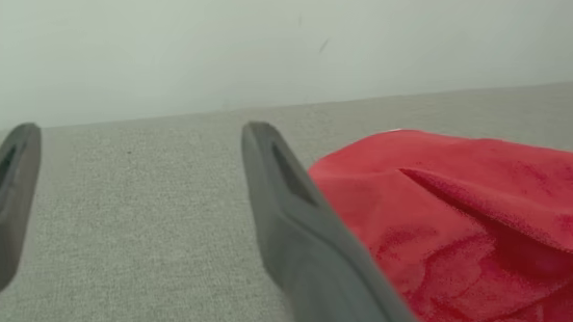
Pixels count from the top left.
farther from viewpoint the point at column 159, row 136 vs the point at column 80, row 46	the point at column 80, row 46
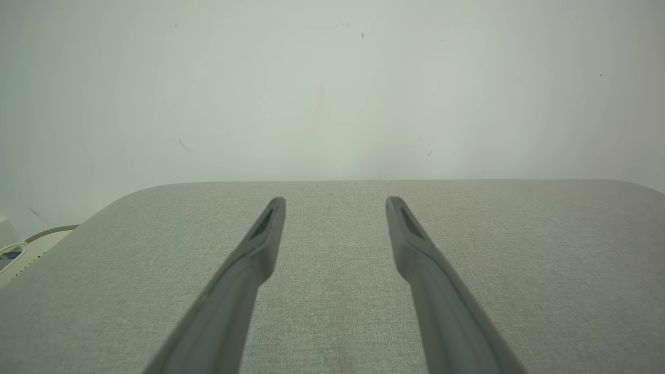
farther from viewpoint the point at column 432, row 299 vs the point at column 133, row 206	the point at column 133, row 206
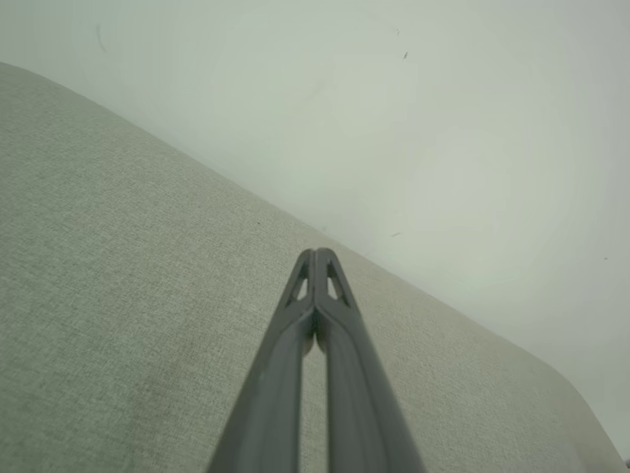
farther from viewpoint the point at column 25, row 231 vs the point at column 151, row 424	the point at column 25, row 231
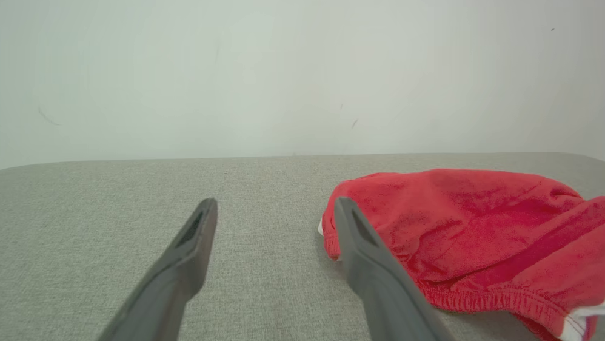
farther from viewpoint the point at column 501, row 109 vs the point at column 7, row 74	the point at column 501, row 109
